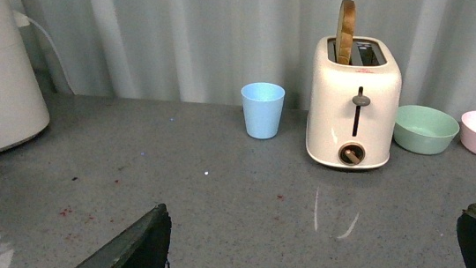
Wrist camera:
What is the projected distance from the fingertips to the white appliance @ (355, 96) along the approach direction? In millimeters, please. 367 millimeters.
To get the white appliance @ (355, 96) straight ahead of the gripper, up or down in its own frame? Down.
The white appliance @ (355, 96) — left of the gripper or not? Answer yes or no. No.
